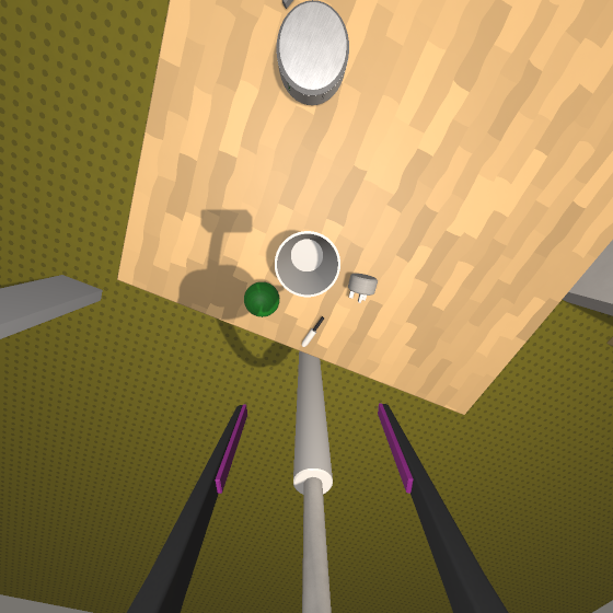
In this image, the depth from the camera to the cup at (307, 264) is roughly 389 millimeters.
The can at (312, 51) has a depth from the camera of 276 millimeters.
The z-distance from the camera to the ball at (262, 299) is 355 millimeters.
